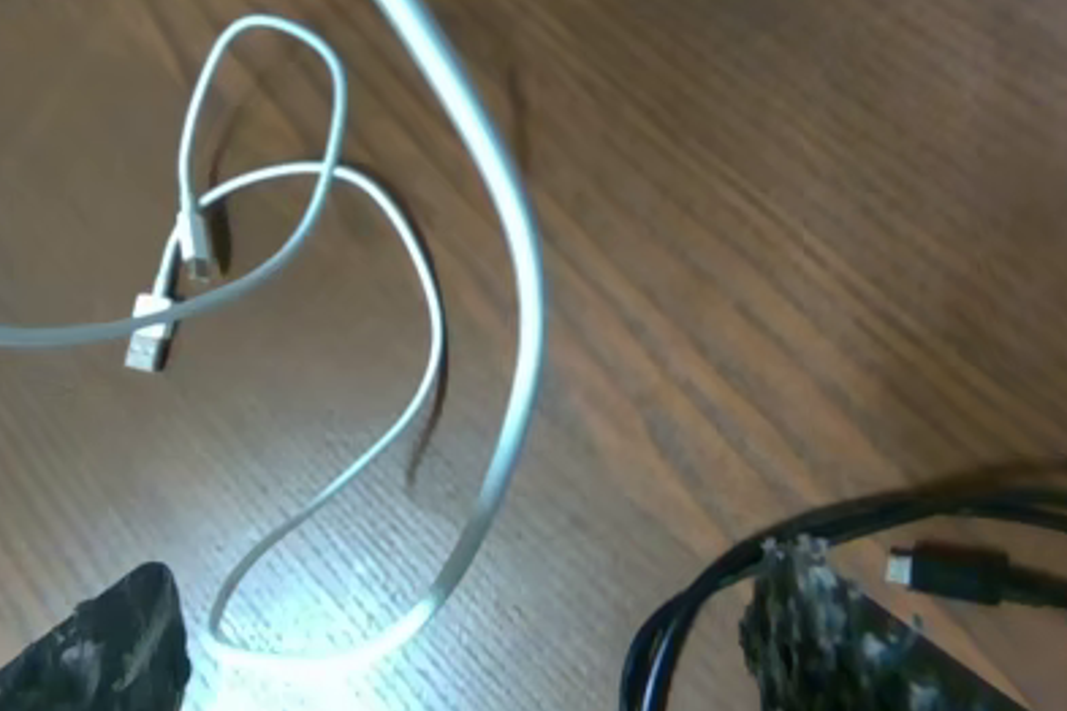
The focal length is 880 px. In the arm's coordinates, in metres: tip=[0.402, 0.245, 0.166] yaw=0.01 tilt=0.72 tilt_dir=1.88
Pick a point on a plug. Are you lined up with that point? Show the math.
Plug: pixel (145, 359)
Going straight down, the gripper lands at: (597, 592)
Error right in the picture ≈ -0.155 m
Error up in the picture ≈ 0.076 m
Picture right, in the arm's axes = (cos(yaw), sin(yaw)) = (cos(0.01), sin(0.01)) = (1.000, 0.010)
Picture up, in the arm's axes = (-sin(yaw), cos(yaw)) = (-0.010, 1.000)
Move = error right * picture right + error up * picture up = -0.155 * (1.000, 0.010) + 0.076 * (-0.010, 1.000) = (-0.156, 0.074) m
Goal = tip + move = (0.402, 0.245) + (-0.156, 0.074) = (0.246, 0.319) m
Distance to move = sqrt((-0.156)^2 + 0.074^2) = 0.173 m
Lined up (within 0.02 m)? 0.173 >= 0.02, so no
